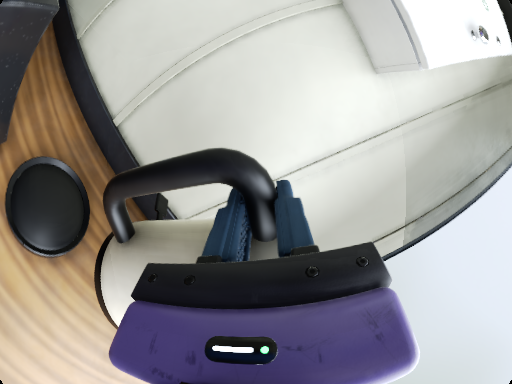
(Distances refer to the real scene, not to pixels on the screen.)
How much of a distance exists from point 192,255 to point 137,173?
0.242 ft

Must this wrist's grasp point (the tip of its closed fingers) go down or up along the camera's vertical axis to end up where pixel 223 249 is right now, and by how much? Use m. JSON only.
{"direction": "down", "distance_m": 0.023}

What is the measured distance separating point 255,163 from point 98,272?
0.600 feet

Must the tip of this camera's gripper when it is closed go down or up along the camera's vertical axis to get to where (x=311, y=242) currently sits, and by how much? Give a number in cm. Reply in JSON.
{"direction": "down", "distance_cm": 1.8}

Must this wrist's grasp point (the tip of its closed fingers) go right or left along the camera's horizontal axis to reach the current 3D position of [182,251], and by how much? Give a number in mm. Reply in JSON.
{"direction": "left", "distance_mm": 63}

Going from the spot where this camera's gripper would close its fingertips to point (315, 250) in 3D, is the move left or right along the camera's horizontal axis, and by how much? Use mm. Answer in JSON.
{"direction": "right", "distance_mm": 20}

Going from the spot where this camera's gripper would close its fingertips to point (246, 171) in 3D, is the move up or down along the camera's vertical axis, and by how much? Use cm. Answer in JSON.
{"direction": "up", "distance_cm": 1.7}

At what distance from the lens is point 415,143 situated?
33.1 centimetres

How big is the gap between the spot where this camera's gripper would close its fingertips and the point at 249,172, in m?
0.044

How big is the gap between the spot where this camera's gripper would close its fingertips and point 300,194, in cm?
26.9

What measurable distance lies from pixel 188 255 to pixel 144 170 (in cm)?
7.1

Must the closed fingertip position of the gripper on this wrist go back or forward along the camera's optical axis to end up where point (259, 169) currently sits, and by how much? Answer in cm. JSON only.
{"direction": "back", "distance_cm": 3.5}

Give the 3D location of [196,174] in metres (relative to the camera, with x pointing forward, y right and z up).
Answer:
(0.113, -0.037, 0.011)

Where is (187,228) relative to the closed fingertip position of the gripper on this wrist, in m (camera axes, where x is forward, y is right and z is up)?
(0.009, -0.067, -0.028)

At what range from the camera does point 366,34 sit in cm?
22.1

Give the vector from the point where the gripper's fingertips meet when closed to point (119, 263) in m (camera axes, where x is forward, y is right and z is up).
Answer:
(-0.019, -0.129, -0.060)

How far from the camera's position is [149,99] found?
31.7 cm

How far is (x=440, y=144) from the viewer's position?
1.056ft

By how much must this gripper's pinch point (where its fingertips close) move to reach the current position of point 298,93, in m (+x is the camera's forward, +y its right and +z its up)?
(0.157, 0.072, 0.184)

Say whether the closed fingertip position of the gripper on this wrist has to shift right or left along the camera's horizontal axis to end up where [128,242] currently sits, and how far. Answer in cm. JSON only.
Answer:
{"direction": "left", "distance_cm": 12.7}
